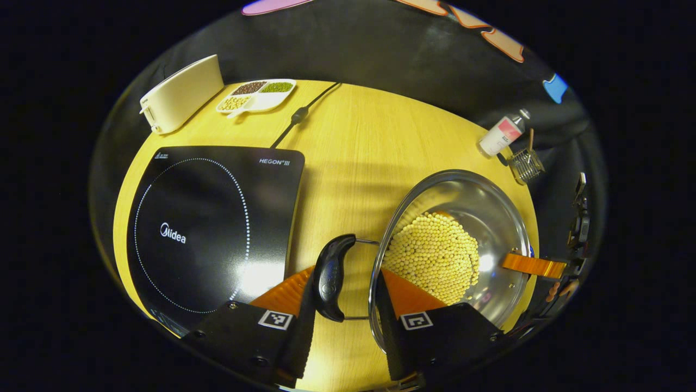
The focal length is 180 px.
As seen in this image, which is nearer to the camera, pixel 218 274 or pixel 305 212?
pixel 218 274

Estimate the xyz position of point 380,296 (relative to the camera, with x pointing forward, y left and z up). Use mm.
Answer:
(105, -23, -79)

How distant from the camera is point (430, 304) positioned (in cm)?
8.1

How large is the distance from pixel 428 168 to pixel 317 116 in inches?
8.54

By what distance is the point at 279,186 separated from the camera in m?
0.156

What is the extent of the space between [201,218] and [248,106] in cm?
25.9

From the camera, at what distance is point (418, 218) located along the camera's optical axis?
0.207 m

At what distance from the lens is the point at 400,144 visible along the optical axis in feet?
0.899

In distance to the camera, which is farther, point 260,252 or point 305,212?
point 305,212

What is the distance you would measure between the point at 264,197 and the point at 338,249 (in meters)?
0.086

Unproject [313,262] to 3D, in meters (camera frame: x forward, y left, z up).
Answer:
(0.178, 0.040, -0.079)

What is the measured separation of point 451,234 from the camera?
0.682ft

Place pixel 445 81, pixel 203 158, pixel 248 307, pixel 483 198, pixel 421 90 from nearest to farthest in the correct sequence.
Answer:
pixel 248 307, pixel 203 158, pixel 483 198, pixel 445 81, pixel 421 90

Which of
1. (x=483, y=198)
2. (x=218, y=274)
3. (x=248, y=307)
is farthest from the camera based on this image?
(x=483, y=198)

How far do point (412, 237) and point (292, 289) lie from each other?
155 mm

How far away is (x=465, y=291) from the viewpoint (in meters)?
0.169

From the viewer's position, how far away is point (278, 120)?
25.4 centimetres

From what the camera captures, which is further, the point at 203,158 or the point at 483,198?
the point at 483,198

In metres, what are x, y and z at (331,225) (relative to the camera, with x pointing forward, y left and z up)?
(0.200, 0.021, -0.035)

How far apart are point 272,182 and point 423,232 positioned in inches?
7.47

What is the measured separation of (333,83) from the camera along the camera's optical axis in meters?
0.331

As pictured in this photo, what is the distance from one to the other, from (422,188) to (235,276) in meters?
0.197

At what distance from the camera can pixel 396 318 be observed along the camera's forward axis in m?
0.072
